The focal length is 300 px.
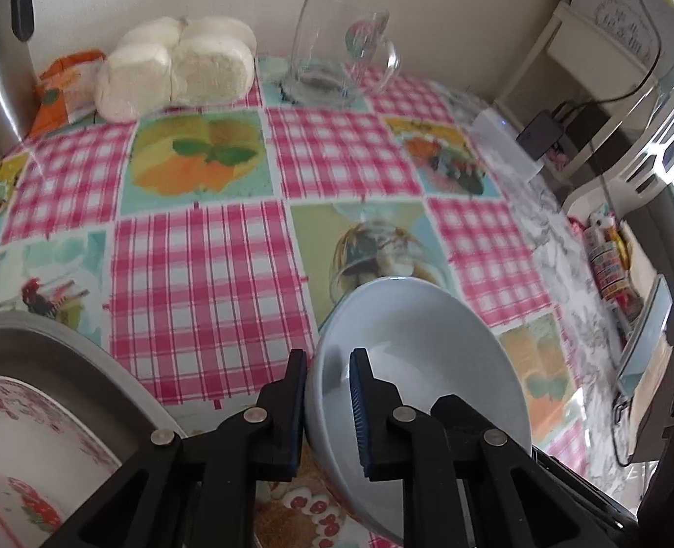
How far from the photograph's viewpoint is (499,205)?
28.6 cm

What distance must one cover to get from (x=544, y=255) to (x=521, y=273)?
0.221 ft

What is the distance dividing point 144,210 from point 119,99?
11.8 centimetres

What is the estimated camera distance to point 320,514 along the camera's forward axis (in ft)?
0.42

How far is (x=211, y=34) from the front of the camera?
18.0cm

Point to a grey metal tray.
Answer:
(47, 351)

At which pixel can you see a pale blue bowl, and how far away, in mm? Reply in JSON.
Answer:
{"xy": [424, 366], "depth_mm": 140}

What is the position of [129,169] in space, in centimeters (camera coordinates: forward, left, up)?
(18.1, 15.8, 8.2)

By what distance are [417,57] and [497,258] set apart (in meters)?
0.37

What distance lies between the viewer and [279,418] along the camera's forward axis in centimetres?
7.6

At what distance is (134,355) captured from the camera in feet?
0.45

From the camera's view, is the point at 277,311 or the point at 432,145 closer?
the point at 277,311

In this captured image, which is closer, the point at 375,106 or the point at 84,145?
the point at 84,145

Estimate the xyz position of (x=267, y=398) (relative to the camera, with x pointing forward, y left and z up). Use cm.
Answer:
(8.3, 2.1, -3.8)

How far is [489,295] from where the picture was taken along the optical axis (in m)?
0.23

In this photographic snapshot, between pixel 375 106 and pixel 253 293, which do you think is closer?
pixel 253 293

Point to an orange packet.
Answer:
[67,86]

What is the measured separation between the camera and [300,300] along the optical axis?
0.18m

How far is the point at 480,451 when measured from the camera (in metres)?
0.06

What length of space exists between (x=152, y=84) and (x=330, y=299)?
0.751 ft

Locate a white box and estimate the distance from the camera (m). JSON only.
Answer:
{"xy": [507, 140], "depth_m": 0.331}

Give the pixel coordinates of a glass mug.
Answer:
(341, 62)
